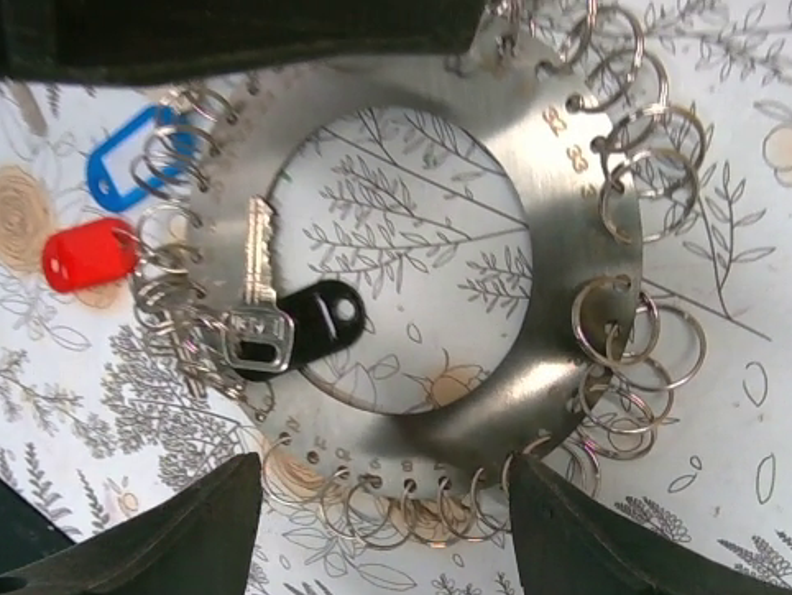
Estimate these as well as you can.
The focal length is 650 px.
Query: Teleop here, how wide is the red tag so I can set the jaws?
Result: about 2.1cm
Query: Give the depth of the red tag relative to the camera.
Result: about 22.5cm
